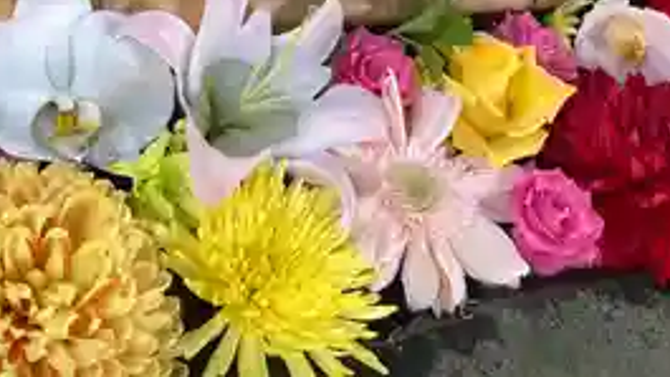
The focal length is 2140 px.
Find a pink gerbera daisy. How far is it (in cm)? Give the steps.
Pixel: (431, 208)
Edges: (385, 84), (463, 299)
Size in the image = √((463 - 385)² + (299 - 84)²) = 229 px
Actual size ≈ 8.5 cm
Distance from the camera = focal length · actual size / size in the image = 2140 · 8.5 / 229 = 79.4 cm
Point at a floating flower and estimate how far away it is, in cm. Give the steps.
Pixel: (259, 87)
Edges: (152, 11), (352, 191)
Size in the image = √((352 - 152)² + (191 - 11)²) = 269 px
Actual size ≈ 9.6 cm
Distance from the camera = focal length · actual size / size in the image = 2140 · 9.6 / 269 = 76.4 cm
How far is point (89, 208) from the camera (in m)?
0.697
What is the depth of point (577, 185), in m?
0.826
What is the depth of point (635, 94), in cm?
84.6
